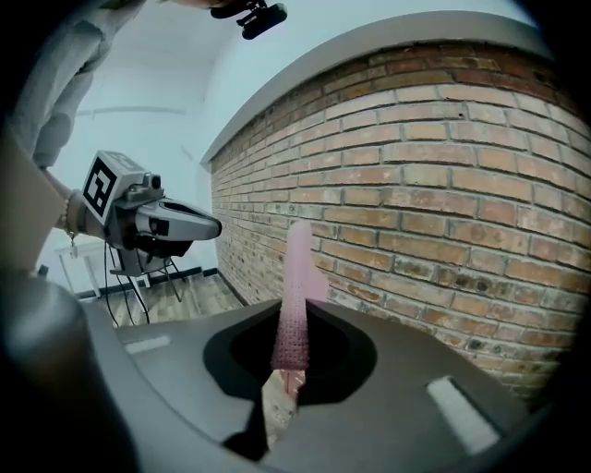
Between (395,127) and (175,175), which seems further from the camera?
(175,175)

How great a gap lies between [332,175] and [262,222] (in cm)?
46.4

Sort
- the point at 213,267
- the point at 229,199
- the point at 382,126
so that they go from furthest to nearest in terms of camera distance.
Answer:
the point at 213,267, the point at 229,199, the point at 382,126

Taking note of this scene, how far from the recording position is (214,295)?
4.268ft

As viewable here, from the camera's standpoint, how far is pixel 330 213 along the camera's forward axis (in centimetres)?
45.9

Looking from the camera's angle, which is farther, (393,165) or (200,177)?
(200,177)

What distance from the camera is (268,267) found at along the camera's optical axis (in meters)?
0.78

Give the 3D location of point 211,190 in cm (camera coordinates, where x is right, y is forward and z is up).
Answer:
(-100.6, 151.6, 49.9)

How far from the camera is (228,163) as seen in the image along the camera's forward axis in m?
1.06

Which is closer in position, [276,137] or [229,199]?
[276,137]

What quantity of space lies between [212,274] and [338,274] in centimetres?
181.8

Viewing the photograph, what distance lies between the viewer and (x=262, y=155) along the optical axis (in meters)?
0.69

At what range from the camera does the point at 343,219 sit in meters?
0.42

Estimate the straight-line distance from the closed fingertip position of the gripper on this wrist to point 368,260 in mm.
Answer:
358

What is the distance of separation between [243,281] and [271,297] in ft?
1.41

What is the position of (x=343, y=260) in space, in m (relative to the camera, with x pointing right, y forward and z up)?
(0.163, 0.442, -0.093)

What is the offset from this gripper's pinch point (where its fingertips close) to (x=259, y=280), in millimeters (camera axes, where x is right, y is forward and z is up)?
(-233, 786, -273)

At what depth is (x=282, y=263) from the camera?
68.2cm

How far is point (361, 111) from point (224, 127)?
0.82 metres

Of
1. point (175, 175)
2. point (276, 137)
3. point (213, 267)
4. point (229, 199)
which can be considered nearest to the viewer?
point (276, 137)

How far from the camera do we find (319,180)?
471mm

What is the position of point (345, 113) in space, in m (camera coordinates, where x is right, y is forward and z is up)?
(0.164, 0.355, 0.383)

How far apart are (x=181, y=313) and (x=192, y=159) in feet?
5.55

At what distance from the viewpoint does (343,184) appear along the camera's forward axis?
408 mm

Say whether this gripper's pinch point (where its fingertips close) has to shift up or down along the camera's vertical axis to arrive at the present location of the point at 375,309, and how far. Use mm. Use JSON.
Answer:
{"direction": "down", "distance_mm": 192}

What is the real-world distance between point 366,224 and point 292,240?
0.33 metres

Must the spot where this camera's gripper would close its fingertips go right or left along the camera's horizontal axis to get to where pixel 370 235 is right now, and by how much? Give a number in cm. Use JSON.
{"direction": "right", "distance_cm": 22.5}
